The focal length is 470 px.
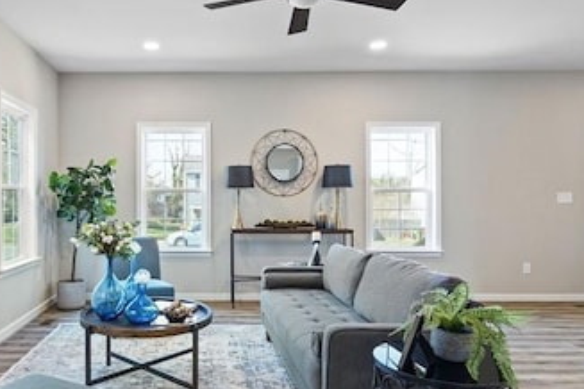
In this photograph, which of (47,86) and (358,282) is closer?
(358,282)

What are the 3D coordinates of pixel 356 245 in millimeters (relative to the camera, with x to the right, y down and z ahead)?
(688, 603, 5747)

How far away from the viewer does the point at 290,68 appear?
5.49m

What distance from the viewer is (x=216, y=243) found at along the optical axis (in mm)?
5438

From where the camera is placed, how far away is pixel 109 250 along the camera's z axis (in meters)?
2.76

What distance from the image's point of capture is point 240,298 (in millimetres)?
5451

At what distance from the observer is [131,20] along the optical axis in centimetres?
372

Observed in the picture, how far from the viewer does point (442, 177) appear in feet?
19.5

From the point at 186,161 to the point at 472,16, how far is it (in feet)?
10.3

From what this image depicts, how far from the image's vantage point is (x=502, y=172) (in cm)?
607

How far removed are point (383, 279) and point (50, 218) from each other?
3.76 meters

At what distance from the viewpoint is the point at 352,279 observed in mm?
3312

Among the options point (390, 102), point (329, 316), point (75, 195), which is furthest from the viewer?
point (390, 102)

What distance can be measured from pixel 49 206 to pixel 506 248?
529 centimetres

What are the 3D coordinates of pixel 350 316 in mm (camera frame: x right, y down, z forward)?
(333, 765, 3031)

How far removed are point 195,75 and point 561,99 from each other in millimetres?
4259

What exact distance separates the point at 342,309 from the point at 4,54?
341cm

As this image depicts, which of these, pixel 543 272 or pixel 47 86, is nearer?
pixel 47 86

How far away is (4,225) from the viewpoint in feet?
12.4

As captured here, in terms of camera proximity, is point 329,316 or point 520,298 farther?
point 520,298

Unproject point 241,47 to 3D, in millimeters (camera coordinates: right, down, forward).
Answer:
(-531, -1447, 4624)

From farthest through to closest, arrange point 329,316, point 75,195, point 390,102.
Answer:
1. point 390,102
2. point 75,195
3. point 329,316

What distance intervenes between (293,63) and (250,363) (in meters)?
3.31
